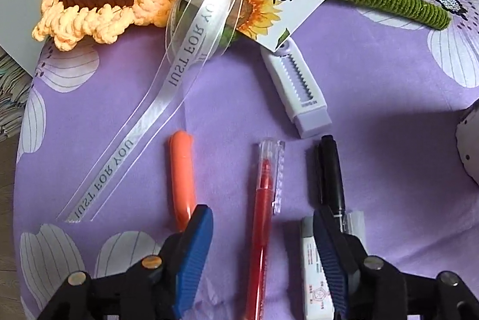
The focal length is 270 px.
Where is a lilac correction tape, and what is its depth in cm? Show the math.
Position in the image: (300, 91)
Endpoints: (279, 96), (315, 80)
Apparent size = √((315 − 279)² + (96 − 80)²) = 39 px
True size ≈ 2.5 cm
Depth = focal length × true size / apparent size = 270 × 2.5 / 39 = 17.3 cm
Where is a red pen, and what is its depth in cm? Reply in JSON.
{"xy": [259, 252], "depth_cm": 13.4}
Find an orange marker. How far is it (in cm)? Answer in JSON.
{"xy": [180, 180], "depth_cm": 14.6}
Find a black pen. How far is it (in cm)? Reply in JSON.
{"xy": [332, 190], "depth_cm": 14.0}
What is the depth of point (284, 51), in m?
0.167
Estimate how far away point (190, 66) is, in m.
0.164
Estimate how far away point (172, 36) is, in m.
0.158
